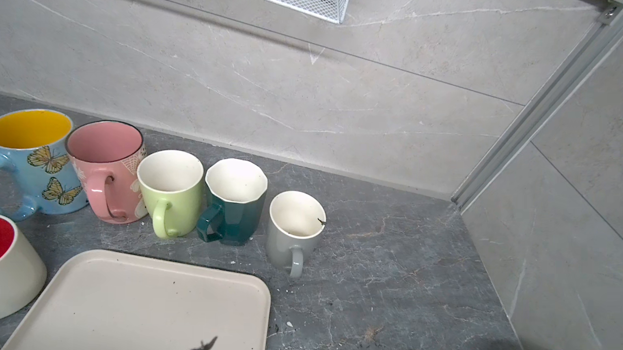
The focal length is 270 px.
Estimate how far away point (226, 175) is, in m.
0.393
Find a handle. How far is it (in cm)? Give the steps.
Pixel: (212, 218)
Opposite edges: (208, 241), (211, 205)
Size in pixels = √((211 − 208)² + (241 − 205)²) = 36 px
True size ≈ 4.9 cm
Distance = focal length × true size ÷ size in pixels = 270 × 4.9 ÷ 36 = 36.8 cm
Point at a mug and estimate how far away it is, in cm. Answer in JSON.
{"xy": [25, 135], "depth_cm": 36.0}
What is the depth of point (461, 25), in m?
0.463
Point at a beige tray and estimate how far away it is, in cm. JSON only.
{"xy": [122, 311], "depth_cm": 34.1}
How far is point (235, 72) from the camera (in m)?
0.524
